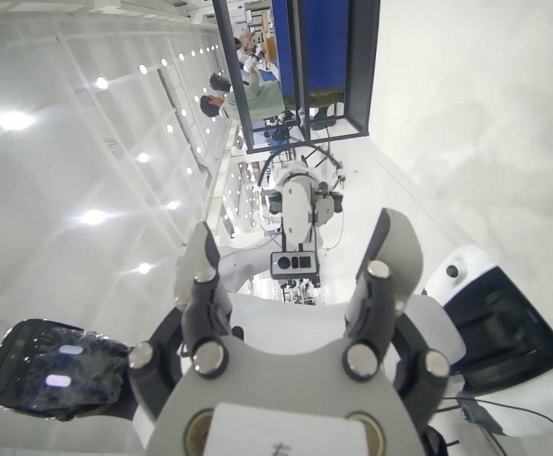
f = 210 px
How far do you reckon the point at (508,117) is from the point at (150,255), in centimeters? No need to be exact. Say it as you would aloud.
Five hundred six centimetres
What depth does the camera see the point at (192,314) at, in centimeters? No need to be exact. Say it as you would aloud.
Seven centimetres
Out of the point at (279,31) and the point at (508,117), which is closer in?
The point at (508,117)
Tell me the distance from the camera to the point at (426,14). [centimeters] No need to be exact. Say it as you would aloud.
Thirty-one centimetres
